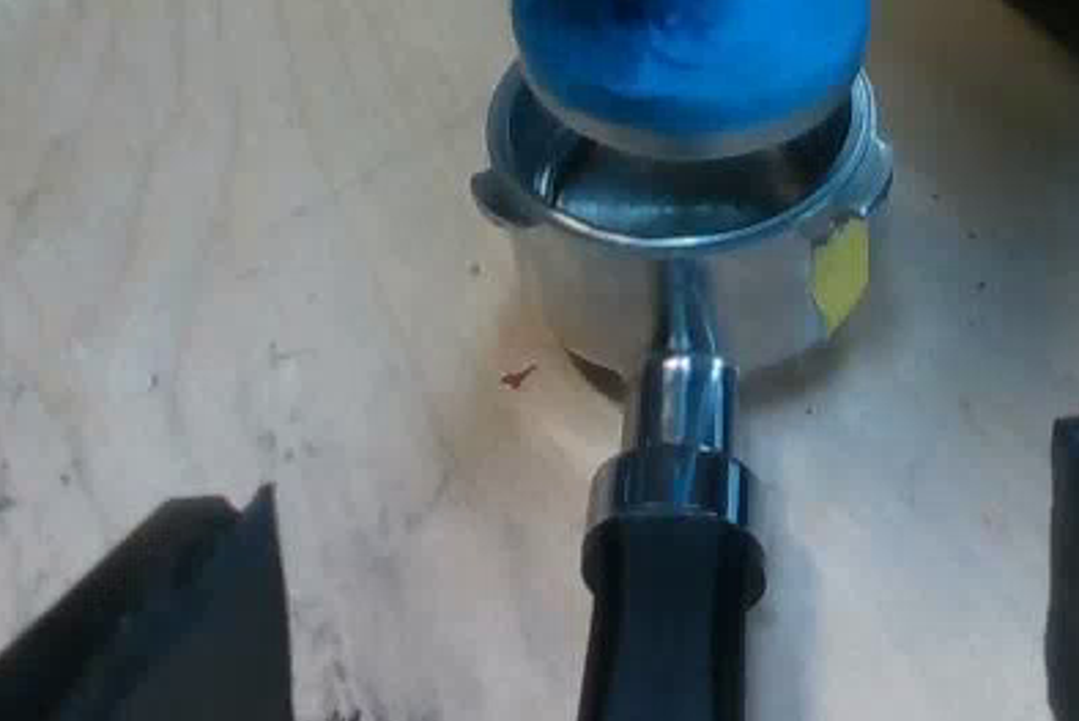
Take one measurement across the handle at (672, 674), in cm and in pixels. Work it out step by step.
Real span ≈ 2.0 cm
Opposite edges: (588, 667), (744, 680)
Span in pixels = √((744 − 588)² + (680 − 667)²) = 157 px
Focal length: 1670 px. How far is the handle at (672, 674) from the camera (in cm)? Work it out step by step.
Depth = focal length × real span ÷ span in pixels = 1670 × 2.0 ÷ 157 = 21.3 cm
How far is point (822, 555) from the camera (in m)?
0.251
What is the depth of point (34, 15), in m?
0.332
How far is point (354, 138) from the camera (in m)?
0.308
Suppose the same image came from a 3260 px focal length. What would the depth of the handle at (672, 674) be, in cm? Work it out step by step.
Depth = focal length × real span ÷ span in pixels = 3260 × 2.0 ÷ 157 = 41.5 cm
